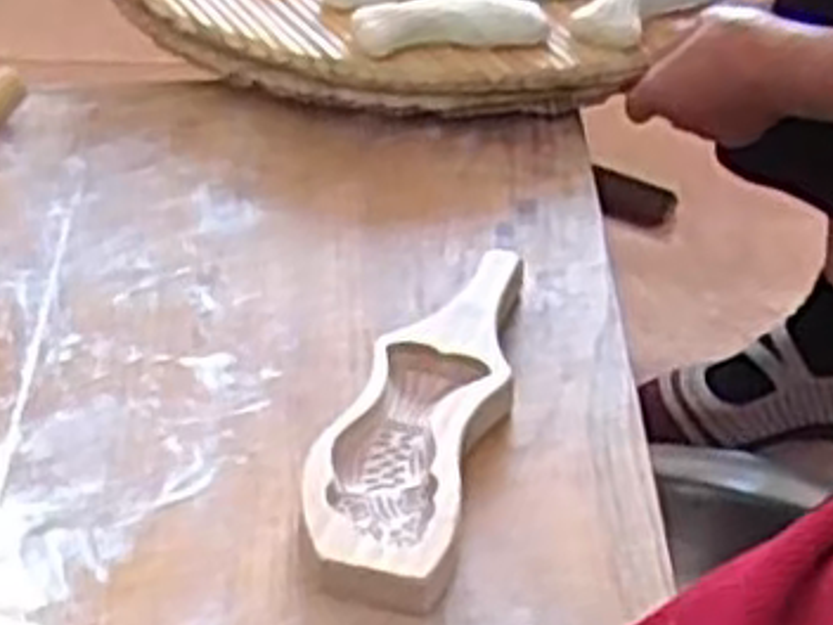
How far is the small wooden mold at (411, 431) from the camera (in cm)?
74.3
